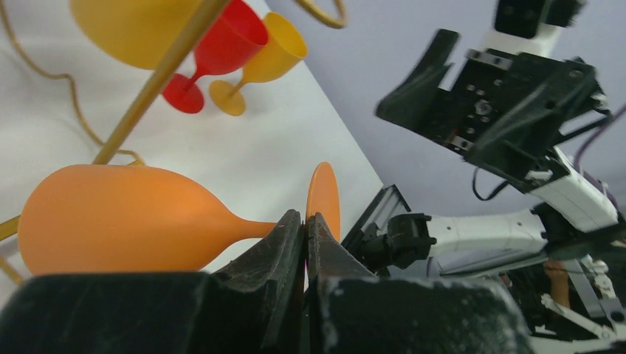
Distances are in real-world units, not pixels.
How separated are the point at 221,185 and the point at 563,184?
0.474 metres

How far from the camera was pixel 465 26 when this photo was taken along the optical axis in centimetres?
70.7

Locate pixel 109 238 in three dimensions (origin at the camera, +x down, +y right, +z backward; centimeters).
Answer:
(2.8, -9.9, -15.1)

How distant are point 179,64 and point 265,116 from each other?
44.6 centimetres

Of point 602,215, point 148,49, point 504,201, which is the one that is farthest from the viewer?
point 504,201

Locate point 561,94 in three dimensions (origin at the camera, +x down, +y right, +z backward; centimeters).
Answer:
(-6.6, 18.5, -23.9)

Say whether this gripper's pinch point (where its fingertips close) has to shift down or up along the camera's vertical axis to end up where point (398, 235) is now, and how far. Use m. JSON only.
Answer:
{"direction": "down", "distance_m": 0.083}

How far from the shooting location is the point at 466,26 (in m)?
0.705

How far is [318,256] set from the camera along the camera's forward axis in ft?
0.296

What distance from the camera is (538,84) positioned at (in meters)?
0.263

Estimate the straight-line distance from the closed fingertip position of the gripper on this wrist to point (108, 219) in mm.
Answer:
97

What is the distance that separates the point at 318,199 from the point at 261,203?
1.240 ft

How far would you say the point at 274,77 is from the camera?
20.14 inches

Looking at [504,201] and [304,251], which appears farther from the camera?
[504,201]

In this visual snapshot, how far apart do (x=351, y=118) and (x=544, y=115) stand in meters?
0.676

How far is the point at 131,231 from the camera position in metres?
0.153

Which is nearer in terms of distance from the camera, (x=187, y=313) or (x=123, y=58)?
(x=187, y=313)

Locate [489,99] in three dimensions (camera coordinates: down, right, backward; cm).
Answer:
(-7.6, 16.1, -29.6)

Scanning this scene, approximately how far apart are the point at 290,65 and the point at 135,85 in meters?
0.224

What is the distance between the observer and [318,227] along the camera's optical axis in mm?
118

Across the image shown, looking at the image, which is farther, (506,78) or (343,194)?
(343,194)

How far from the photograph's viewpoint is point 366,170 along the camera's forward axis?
2.791 feet

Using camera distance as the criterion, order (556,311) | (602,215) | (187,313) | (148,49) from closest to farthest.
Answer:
(187,313) < (148,49) < (602,215) < (556,311)

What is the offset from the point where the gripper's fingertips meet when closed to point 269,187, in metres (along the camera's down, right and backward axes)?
(-0.004, -0.078, -0.409)

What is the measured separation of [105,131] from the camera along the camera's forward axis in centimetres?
39.0

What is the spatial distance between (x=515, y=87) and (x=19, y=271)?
18.27 inches

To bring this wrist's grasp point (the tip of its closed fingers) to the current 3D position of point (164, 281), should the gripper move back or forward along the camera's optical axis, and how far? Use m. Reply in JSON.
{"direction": "back", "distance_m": 0.115}
